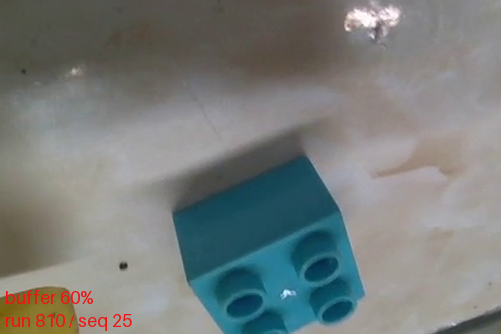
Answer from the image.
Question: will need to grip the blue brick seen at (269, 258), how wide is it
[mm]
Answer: 31 millimetres

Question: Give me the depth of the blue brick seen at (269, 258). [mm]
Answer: 94 millimetres

